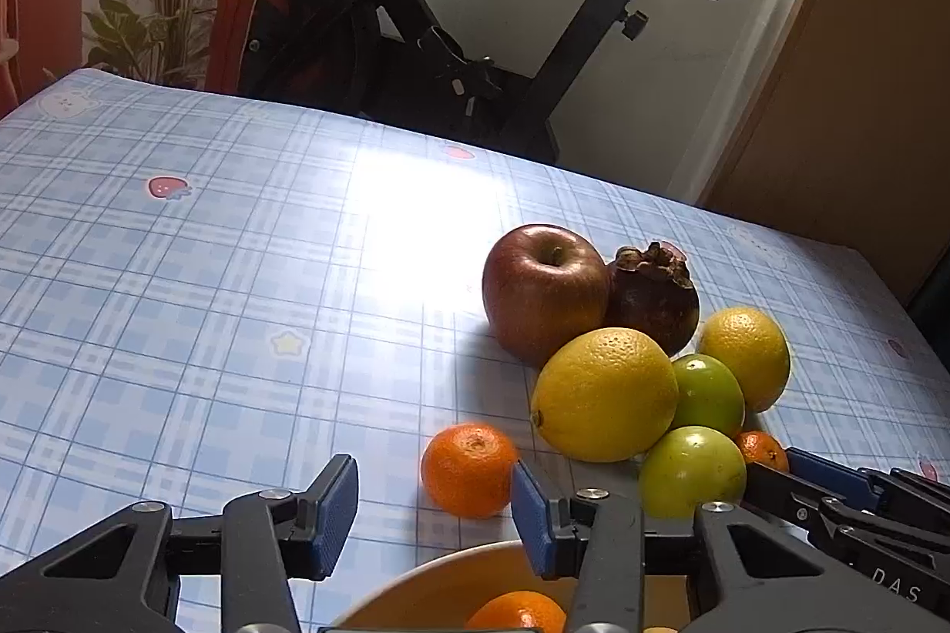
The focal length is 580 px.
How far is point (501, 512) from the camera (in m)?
0.22
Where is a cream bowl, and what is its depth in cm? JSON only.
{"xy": [436, 581], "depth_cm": 16.5}
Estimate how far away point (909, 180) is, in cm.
48.4
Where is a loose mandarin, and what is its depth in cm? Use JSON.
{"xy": [471, 470], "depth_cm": 19.8}
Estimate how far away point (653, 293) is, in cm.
27.1
